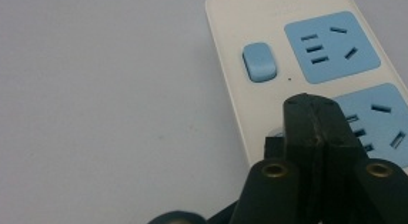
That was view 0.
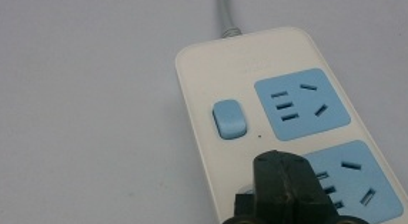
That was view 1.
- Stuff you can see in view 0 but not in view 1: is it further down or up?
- Down
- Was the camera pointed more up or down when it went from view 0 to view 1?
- Up
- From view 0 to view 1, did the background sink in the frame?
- Yes
